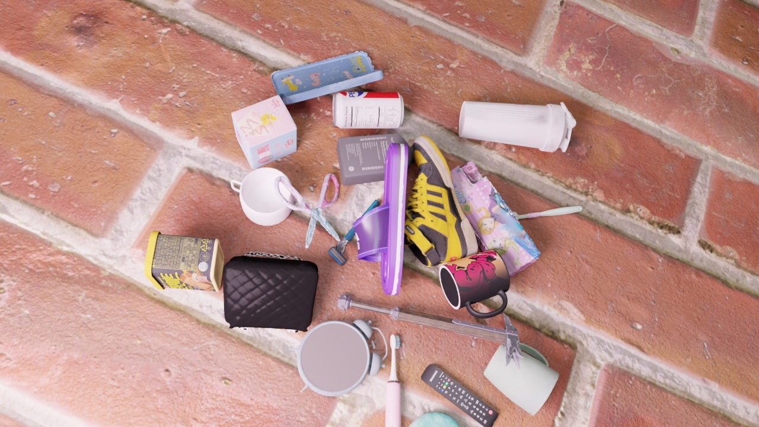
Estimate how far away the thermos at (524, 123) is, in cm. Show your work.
Edges: (458, 125), (575, 126)
True size parallel to the image plane ≈ 23.3 cm
Size in the image = √((575 − 458)² + (126 − 125)²) = 117 px
Focal length ≈ 540 px
Distance from the camera = focal length × true size ÷ size in the image = 540 × 23.3 ÷ 117 = 107.5 cm
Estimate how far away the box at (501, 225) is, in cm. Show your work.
Edges: (455, 167), (523, 269)
True size parallel to the image plane ≈ 23.0 cm
Size in the image = √((523 − 455)² + (269 − 167)²) = 123 px
Distance from the camera = focal length × true size ÷ size in the image = 540 × 23.0 ÷ 123 = 101.0 cm
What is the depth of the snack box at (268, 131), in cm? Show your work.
Edges: (254, 104), (277, 159)
True size parallel to the image plane ≈ 11.1 cm
Size in the image = √((277 − 254)² + (159 − 104)²) = 60 px
Distance from the camera = focal length × true size ÷ size in the image = 540 × 11.1 ÷ 60 = 99.9 cm
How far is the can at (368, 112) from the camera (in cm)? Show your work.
Edges: (332, 110), (404, 110)
True size parallel to the image plane ≈ 14.0 cm
Size in the image = 404 − 332 = 72 px
Distance from the camera = focal length × true size ÷ size in the image = 540 × 14.0 ÷ 72 = 105.0 cm
